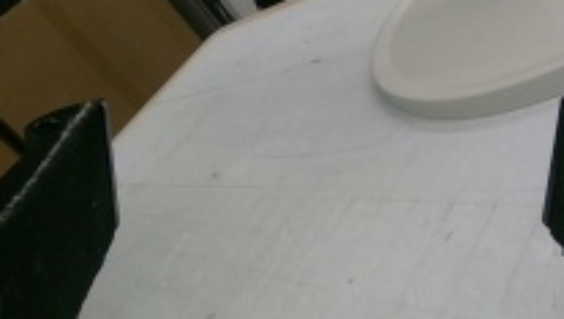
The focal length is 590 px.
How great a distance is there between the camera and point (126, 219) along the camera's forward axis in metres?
0.471

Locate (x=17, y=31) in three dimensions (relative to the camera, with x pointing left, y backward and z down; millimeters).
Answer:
(868, -1894, -421)

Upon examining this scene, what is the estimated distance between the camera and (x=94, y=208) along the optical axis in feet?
0.306

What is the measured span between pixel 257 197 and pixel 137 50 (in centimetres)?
188.3

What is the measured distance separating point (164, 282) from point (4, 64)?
1774 mm

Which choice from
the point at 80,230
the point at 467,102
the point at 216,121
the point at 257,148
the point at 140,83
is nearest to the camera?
the point at 80,230

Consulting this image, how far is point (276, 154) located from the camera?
1.249 feet

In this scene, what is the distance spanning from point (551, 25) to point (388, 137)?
0.093 metres

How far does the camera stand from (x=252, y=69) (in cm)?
54.9

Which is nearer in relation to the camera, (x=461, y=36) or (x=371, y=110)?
(x=461, y=36)

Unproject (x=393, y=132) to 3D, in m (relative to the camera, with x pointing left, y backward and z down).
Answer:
(-0.057, -0.307, -0.015)

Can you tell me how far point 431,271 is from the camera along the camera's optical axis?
8.67 inches

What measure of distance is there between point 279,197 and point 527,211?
153 millimetres

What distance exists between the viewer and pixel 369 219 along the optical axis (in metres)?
0.266

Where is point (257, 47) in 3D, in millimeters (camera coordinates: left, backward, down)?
(25, -592, -114)

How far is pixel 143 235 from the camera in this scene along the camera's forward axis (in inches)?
16.69

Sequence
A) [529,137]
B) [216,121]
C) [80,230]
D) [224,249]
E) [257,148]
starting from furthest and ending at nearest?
[216,121], [257,148], [224,249], [529,137], [80,230]

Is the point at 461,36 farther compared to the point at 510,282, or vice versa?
the point at 461,36

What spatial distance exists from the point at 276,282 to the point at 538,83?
0.143m

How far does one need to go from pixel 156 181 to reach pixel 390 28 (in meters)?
0.235

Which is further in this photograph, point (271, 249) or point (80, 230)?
point (271, 249)

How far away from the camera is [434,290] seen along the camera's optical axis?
0.213 metres

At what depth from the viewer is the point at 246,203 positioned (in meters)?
0.356
